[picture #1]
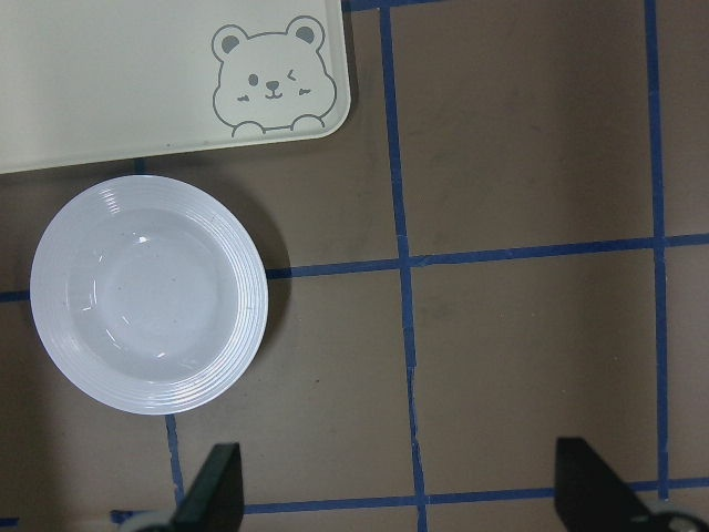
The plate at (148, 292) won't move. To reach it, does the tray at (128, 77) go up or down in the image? Down
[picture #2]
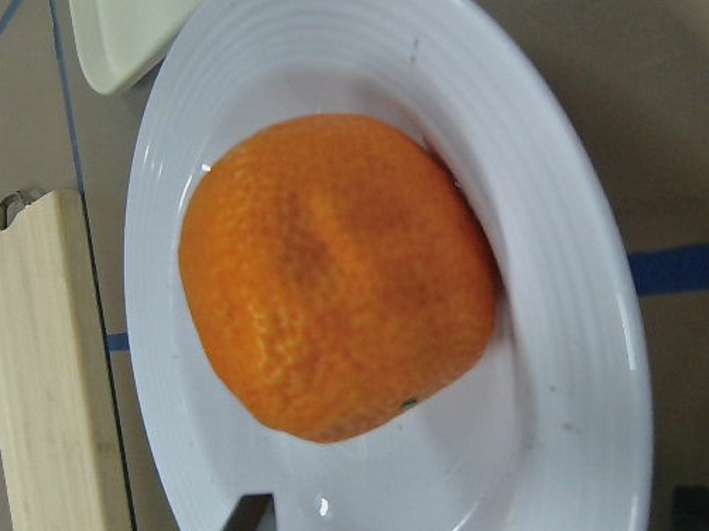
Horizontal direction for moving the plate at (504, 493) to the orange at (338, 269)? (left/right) Left
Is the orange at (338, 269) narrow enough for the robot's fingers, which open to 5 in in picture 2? Yes
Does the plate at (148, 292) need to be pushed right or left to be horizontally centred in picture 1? Right
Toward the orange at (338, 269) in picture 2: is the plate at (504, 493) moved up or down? Up
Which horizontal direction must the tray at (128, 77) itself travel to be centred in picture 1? Right
